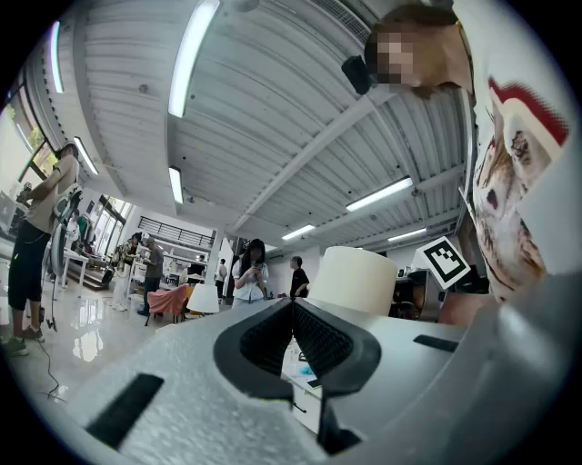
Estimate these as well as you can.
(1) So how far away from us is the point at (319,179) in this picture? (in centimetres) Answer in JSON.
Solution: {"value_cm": 244.1}
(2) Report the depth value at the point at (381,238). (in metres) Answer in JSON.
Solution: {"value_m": 4.375}
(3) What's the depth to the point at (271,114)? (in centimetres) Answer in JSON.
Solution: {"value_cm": 141.1}
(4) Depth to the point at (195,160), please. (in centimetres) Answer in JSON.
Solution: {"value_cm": 203.8}
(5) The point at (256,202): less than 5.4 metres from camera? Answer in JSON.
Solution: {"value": true}
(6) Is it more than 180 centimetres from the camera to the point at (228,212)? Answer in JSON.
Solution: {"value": true}
